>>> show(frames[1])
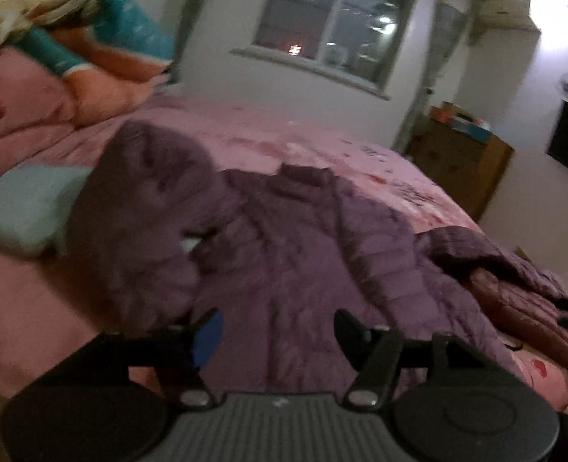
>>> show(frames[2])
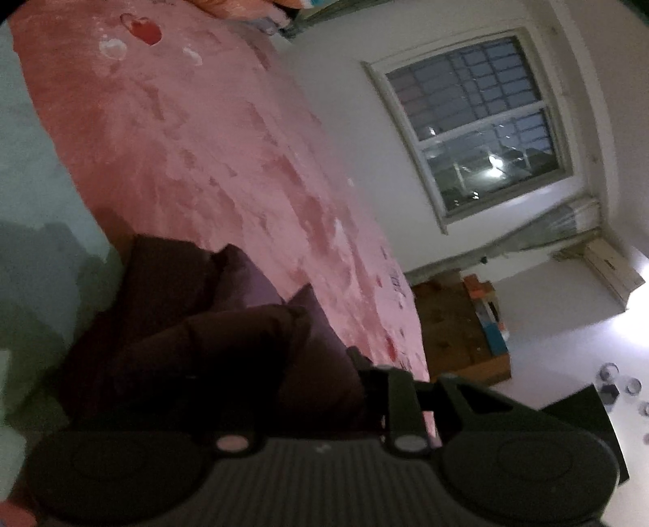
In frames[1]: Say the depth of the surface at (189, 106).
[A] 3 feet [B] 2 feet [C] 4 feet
C
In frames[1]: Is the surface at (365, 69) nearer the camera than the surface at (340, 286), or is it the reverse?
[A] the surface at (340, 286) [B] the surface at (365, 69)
A
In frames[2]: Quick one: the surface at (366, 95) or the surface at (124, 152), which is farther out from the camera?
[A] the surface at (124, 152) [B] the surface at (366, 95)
B
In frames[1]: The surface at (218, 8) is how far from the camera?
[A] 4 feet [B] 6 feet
B
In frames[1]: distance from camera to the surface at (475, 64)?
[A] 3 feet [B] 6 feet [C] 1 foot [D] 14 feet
B
